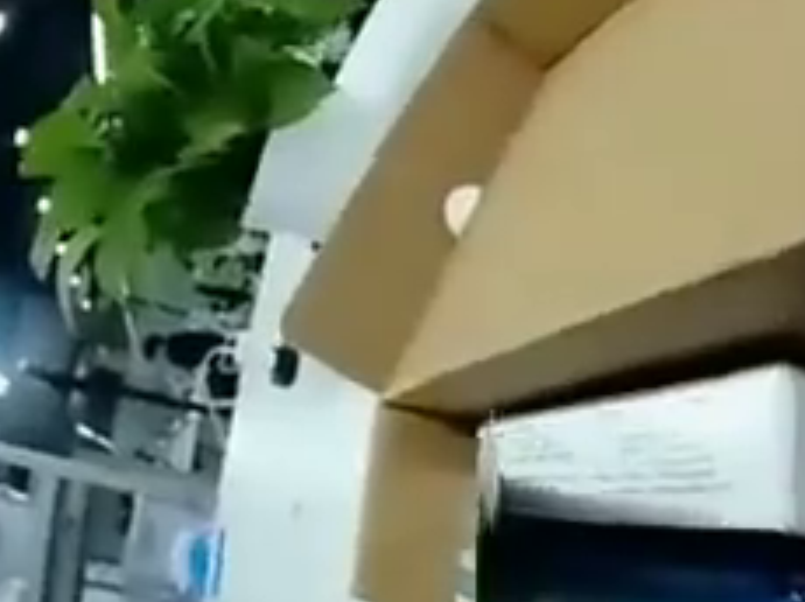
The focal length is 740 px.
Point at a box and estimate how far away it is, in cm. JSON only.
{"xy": [778, 449], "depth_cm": 10.9}
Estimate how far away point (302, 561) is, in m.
0.703
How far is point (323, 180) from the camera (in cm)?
59.2
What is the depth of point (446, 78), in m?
0.257
